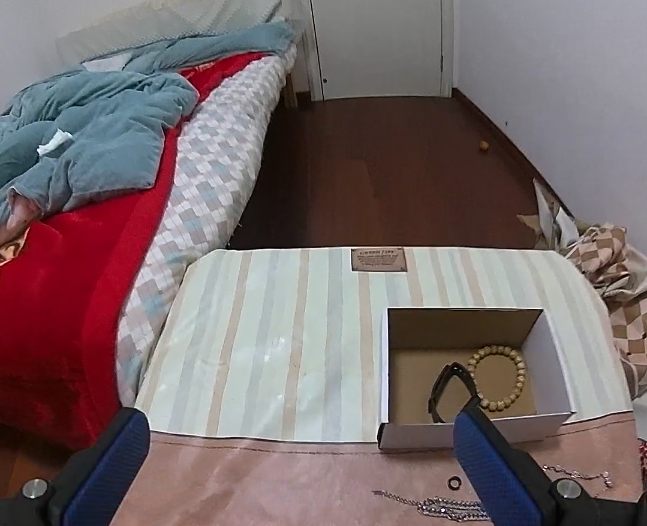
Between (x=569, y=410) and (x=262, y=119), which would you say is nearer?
(x=569, y=410)

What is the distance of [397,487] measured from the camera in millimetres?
288

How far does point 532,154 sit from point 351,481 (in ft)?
5.226

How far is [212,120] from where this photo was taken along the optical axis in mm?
866

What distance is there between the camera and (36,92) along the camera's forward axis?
2.867 ft

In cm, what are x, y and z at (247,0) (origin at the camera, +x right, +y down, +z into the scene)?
(-39.0, -150.3, 166.8)

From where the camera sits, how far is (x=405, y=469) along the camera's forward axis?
300 mm

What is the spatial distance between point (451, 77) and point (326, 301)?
90.04 inches

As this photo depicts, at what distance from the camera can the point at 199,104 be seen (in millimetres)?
987

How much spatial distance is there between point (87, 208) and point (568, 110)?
58.81 inches

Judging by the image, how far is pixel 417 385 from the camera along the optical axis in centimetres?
36.3

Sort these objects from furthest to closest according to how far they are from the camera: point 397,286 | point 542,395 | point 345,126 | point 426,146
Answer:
point 345,126, point 426,146, point 397,286, point 542,395

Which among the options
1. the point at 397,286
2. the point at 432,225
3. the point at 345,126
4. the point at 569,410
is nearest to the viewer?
the point at 569,410

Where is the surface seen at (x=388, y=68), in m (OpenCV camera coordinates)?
(0.429, -1.261, 2.120)

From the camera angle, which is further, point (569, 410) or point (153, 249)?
point (153, 249)

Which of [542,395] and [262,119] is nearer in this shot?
[542,395]

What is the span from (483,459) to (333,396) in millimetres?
295

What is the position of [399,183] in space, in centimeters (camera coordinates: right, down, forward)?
(31.4, -32.9, 147.4)

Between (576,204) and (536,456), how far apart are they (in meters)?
1.167

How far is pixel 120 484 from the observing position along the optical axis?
0.074 meters

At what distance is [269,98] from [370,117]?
990mm

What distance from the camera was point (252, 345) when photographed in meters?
0.416

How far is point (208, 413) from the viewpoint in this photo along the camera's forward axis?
35.4cm
